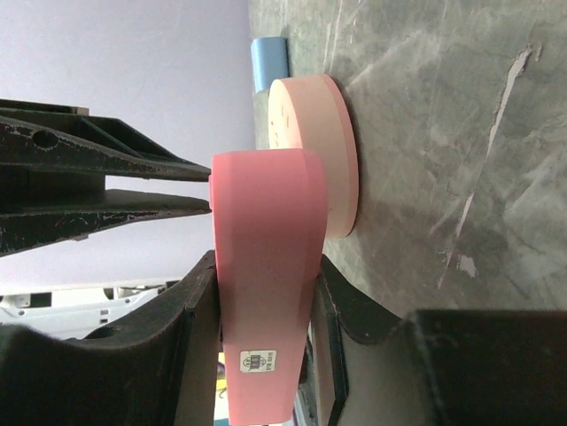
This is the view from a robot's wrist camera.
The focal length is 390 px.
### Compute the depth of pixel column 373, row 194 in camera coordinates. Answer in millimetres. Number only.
187

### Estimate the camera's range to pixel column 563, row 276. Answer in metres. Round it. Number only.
0.09

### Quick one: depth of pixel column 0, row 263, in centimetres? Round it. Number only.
75

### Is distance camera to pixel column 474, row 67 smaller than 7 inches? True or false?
true

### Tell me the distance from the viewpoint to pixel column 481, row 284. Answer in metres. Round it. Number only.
0.11

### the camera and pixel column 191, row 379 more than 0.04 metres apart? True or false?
true

